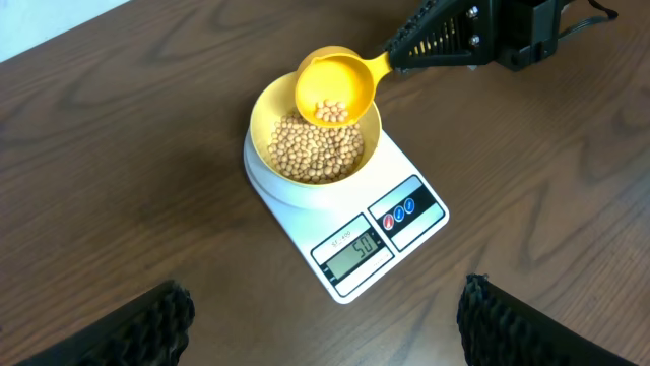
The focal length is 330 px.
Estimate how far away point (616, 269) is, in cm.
35.7
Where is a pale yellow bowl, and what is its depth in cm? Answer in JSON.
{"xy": [276, 101], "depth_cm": 32.5}
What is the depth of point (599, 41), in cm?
47.0
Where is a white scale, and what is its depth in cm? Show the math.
Position in the image: (358, 223)
Endpoints: (284, 228), (395, 145)
Apparent span = √((395 - 284)² + (228 - 145)²) = 139 px
Actual span ≈ 15.0 cm
Distance from the camera = focal length × actual span / apparent span = 330 × 15.0 / 139 = 35.6 cm
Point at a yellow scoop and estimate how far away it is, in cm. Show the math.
Position in the image: (339, 77)
Endpoints: (297, 82), (375, 92)
Apparent span = √((375 - 297)² + (92 - 82)²) = 79 px
Actual span ≈ 6.2 cm
Distance from the camera = focal length × actual span / apparent span = 330 × 6.2 / 79 = 25.9 cm
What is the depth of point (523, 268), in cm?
35.1
